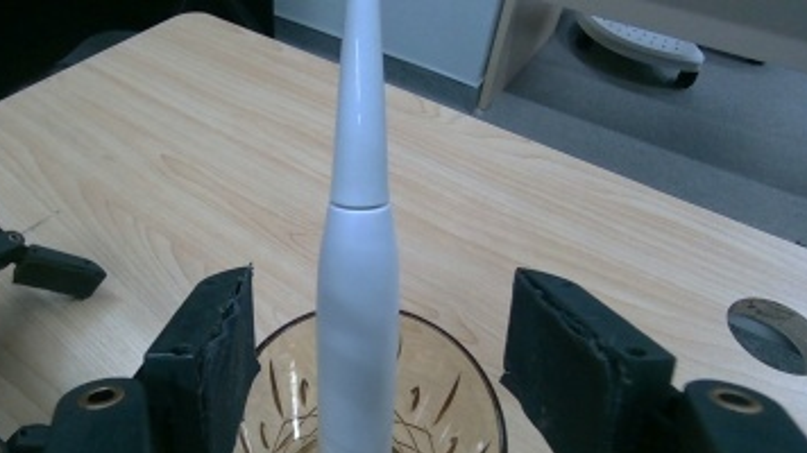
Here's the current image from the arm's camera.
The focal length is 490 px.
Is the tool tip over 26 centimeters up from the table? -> no
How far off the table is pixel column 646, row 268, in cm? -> 0.0 centimeters
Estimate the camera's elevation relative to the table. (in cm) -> 23.2 centimeters
